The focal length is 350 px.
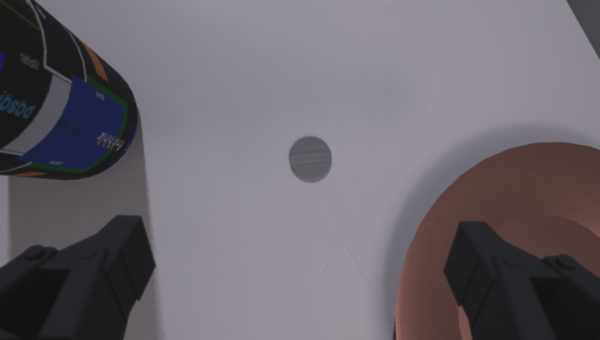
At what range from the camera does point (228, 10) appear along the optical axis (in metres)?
0.200

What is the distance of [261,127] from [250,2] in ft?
0.241

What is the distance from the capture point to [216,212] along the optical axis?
0.191 metres

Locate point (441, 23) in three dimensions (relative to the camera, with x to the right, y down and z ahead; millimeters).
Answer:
(87, -90, 215)

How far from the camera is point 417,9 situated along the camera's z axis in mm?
213

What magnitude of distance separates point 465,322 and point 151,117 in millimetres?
210

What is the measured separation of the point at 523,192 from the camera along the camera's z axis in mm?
202

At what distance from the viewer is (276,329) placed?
0.190 m

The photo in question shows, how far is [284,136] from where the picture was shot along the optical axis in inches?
7.80

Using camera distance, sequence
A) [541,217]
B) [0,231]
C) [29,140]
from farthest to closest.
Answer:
[541,217] → [0,231] → [29,140]

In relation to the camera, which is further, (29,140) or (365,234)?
(365,234)

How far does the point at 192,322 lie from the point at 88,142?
0.105 m

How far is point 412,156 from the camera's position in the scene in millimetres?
206

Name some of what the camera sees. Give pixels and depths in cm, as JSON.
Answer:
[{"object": "coin", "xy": [310, 157], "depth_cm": 19.7}, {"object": "plate", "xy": [520, 208], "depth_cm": 20.5}]

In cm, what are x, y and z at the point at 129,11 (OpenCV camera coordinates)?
(-9.5, -8.8, 19.3)

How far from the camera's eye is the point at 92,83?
0.135m

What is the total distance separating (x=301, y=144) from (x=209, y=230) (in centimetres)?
7.0

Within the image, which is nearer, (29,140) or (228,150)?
(29,140)
